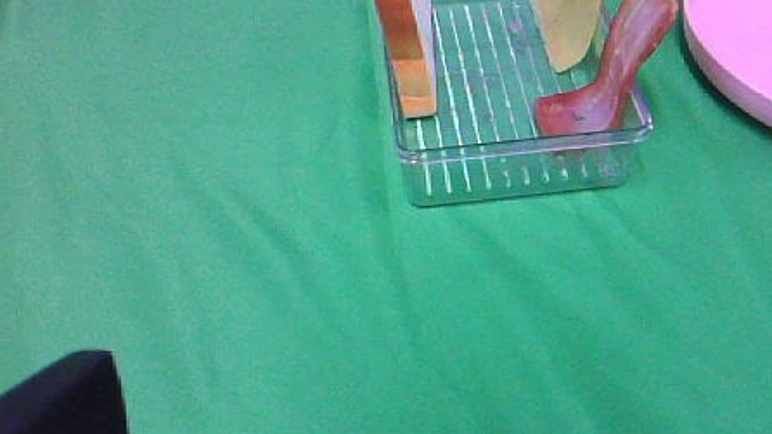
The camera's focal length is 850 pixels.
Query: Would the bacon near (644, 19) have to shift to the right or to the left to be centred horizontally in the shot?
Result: Left.
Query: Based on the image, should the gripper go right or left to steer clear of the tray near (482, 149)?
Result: Left.
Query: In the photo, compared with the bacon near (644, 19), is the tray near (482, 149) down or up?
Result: Down.
